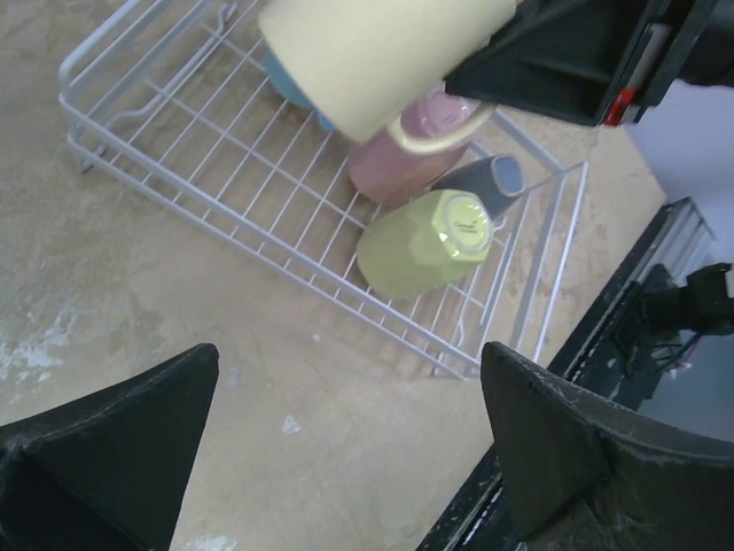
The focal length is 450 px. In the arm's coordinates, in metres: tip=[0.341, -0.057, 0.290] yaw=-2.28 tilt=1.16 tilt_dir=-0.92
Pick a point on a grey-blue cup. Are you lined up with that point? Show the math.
Grey-blue cup: pixel (493, 178)
Where the gripper would land, going straight down: (223, 388)
Error right in the image ≈ 0.206 m
Error up in the image ≈ 0.187 m
Image right, in the arm's axes = (cos(yaw), sin(yaw)) = (cos(-2.28), sin(-2.28)) = (-0.651, -0.759)
Image up, in the arm's axes = (-sin(yaw), cos(yaw)) = (0.759, -0.651)
Move = error right · image right + error up · image up = 0.206 · (-0.651, -0.759) + 0.187 · (0.759, -0.651) = (0.008, -0.278) m
Goal = tip + move = (0.341, -0.057) + (0.008, -0.278) = (0.349, -0.335) m
Distance to move = √(0.008² + (-0.278)²) = 0.278 m
Lined up (within 0.02 m)? 0.278 ≥ 0.02, so no
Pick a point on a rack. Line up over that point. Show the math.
Rack: pixel (172, 108)
Where the gripper would land, going straight down: (223, 388)
Error right in the image ≈ -0.071 m
Error up in the image ≈ 0.256 m
Image right, in the arm's axes = (cos(yaw), sin(yaw)) = (cos(-2.28), sin(-2.28)) = (-0.651, -0.759)
Image up, in the arm's axes = (-sin(yaw), cos(yaw)) = (0.759, -0.651)
Move = error right · image right + error up · image up = -0.071 · (-0.651, -0.759) + 0.256 · (0.759, -0.651) = (0.241, -0.113) m
Goal = tip + move = (0.341, -0.057) + (0.241, -0.113) = (0.582, -0.170) m
Distance to move = √(0.241² + (-0.113)²) = 0.266 m
Already lined up (within 0.02 m)? 0.266 ≥ 0.02, so no
